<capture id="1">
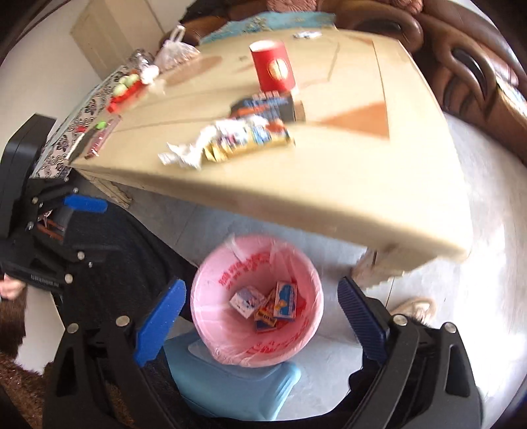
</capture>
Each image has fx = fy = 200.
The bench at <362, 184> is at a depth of 18.4 centimeters.
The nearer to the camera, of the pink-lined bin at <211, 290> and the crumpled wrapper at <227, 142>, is the crumpled wrapper.
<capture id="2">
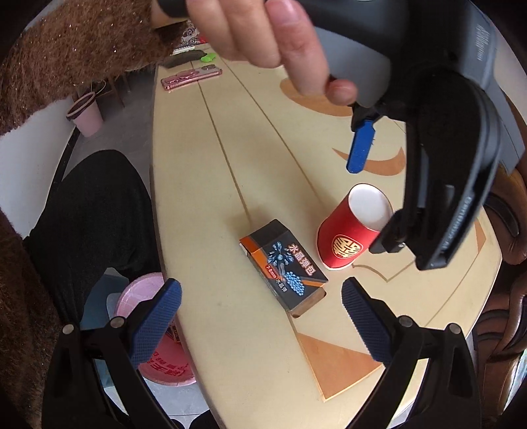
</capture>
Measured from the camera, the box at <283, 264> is 20.1 centimeters away.
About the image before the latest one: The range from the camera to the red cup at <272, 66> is 23.0 centimeters.
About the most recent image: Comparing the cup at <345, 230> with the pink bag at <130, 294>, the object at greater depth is the pink bag.
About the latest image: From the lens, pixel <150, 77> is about 136.4 centimeters away.
